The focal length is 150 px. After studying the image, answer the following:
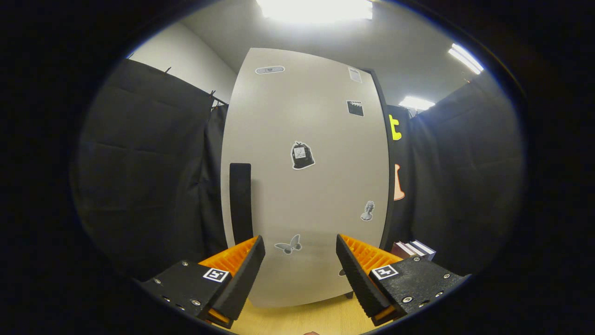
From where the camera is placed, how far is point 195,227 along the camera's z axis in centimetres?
80.7

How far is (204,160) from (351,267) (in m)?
1.167

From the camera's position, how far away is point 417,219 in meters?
0.832

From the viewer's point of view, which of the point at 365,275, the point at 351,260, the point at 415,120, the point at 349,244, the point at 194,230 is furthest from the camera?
the point at 415,120

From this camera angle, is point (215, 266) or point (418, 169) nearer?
point (215, 266)

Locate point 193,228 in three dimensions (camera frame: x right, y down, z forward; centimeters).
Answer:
(-74.1, 43.0, 78.8)

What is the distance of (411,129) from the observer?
1.058 m

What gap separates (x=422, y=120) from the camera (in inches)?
35.77

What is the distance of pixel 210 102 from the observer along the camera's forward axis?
103.8 centimetres

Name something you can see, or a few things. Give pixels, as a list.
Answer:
- butterfly sticker [290,247]
- handle [240,202]
- cabinet door [320,186]

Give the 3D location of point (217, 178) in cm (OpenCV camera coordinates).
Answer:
(-57.3, 4.1, 93.4)

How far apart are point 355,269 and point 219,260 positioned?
0.103 meters

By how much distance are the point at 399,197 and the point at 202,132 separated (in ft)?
5.271

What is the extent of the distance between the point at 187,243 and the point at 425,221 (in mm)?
1669

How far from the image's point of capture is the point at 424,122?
0.893 meters

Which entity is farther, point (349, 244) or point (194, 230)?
point (194, 230)

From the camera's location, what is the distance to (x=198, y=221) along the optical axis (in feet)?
2.750

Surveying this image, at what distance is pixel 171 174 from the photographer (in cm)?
71.5
